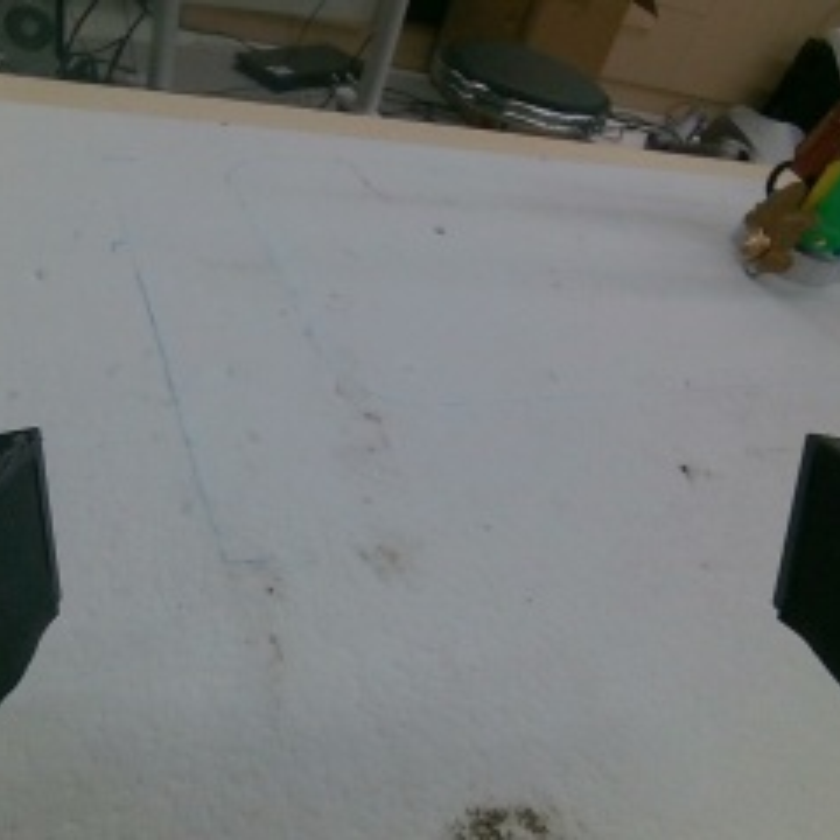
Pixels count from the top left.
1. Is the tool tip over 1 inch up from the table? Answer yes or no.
Yes.
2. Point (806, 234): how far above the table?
1.0 inches.
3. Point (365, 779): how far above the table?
0.0 inches.
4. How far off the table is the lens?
6.2 inches.
